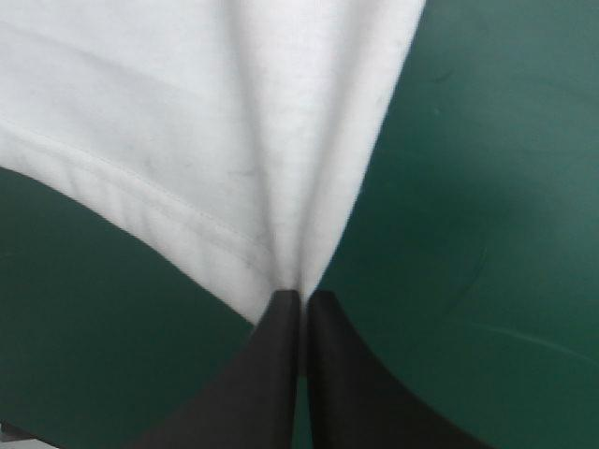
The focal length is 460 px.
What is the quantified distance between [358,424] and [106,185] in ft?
0.446

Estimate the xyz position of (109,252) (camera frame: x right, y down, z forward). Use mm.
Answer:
(-73, 19, 181)

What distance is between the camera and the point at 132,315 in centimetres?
18.8

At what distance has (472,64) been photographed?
139 millimetres

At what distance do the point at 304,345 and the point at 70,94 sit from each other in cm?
12.1

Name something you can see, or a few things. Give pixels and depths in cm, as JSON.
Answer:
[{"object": "T-shirt", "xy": [216, 131], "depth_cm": 15.5}]

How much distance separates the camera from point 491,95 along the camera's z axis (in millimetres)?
140

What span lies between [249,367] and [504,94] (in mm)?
109

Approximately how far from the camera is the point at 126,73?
15.6cm

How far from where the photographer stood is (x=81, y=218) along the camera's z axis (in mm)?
180

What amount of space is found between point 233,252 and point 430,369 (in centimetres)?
8.2

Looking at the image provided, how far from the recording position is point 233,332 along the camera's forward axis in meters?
0.181

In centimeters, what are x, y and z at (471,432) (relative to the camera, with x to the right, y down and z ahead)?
(6.4, 8.5, 17.2)

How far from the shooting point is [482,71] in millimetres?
139

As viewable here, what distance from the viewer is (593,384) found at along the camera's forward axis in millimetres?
158

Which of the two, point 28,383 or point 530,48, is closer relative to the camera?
point 530,48

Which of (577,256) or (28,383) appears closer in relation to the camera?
(577,256)
